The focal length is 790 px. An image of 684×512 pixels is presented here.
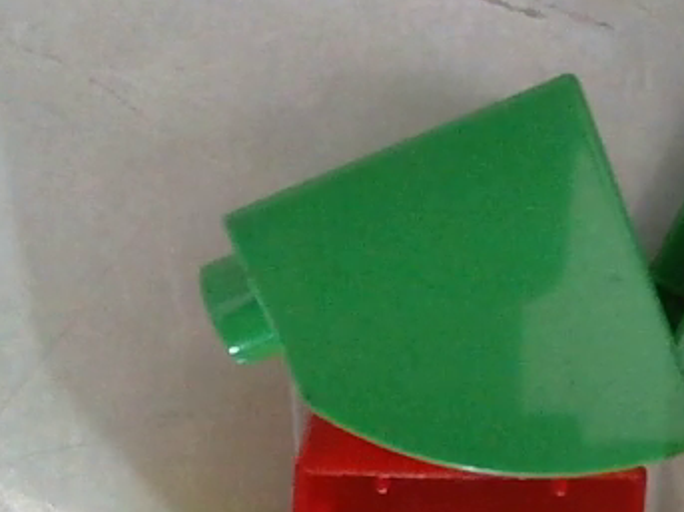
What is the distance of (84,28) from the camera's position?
0.289ft

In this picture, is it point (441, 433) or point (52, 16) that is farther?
point (52, 16)

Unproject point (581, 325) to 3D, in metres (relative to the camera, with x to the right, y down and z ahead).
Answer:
(0.018, 0.005, 0.058)

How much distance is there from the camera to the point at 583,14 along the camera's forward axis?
0.086 meters

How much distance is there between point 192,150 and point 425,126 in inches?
1.02

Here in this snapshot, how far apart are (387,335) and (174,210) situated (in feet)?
0.130

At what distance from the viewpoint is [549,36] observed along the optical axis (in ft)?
0.282

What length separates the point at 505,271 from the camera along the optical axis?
5.8cm

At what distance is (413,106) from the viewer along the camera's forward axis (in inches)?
3.45

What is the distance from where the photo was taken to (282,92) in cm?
8.8

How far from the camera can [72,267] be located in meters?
0.091

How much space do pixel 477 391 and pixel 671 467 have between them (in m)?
0.046

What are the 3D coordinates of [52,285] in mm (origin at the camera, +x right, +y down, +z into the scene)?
(-32, 3, 92)

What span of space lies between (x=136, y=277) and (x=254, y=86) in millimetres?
25

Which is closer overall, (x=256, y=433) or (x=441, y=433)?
(x=441, y=433)

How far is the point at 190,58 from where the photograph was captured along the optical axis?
8.8 cm

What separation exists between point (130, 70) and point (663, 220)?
0.062 m

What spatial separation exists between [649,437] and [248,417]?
4.8 cm

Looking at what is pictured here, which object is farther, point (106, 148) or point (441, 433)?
point (106, 148)

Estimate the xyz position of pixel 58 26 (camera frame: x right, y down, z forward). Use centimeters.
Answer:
(-3.0, -2.5, 8.8)

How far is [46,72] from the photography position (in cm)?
8.9
